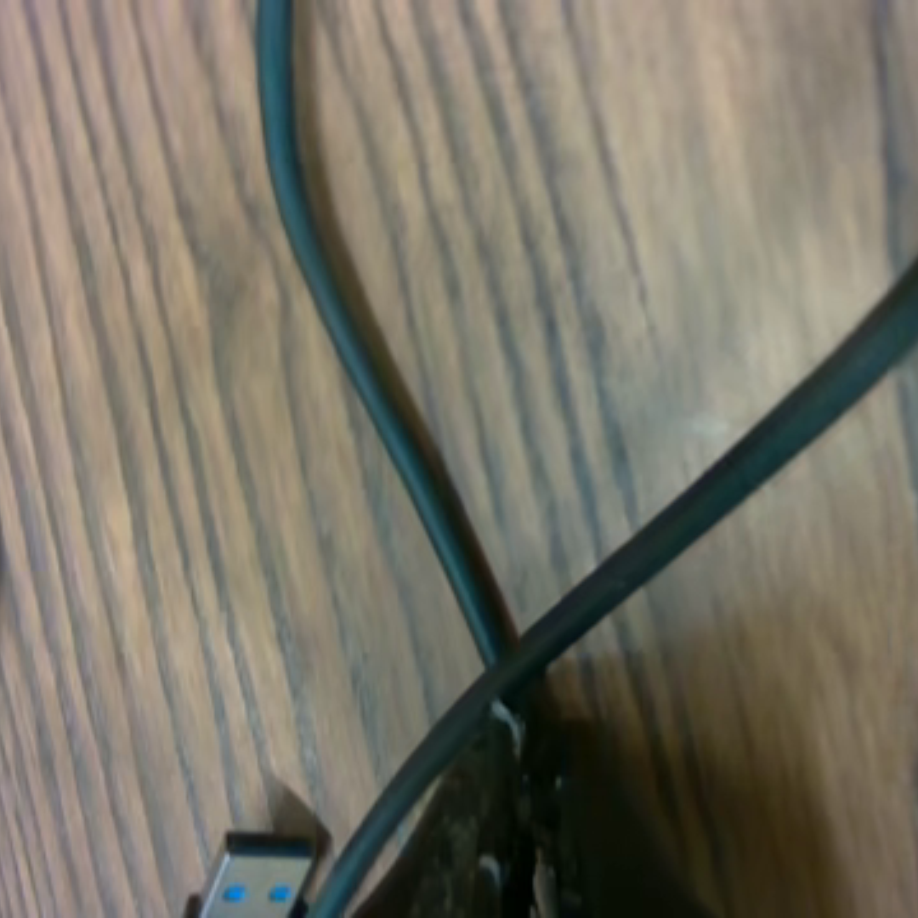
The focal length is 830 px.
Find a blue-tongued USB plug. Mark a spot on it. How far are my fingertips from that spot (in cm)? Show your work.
Where the fingertips would meet: pixel (551, 758), depth ≈ 9.5 cm
Blue-tongued USB plug: pixel (256, 875), depth ≈ 11.6 cm
Forward = object depth − fingertip depth = 11.6 − 9.5 = 2.1 cm
Right of the fingertips ≈ -4.2 cm
Down from the fingertips ≈ 2.5 cm
Straight-line distance = √(forward² + right² + down²) = √(2.1² + (-4.2)² + 2.5²) = 5.3 cm
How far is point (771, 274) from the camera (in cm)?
8.6
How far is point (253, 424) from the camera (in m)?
0.115
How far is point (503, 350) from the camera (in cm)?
9.9
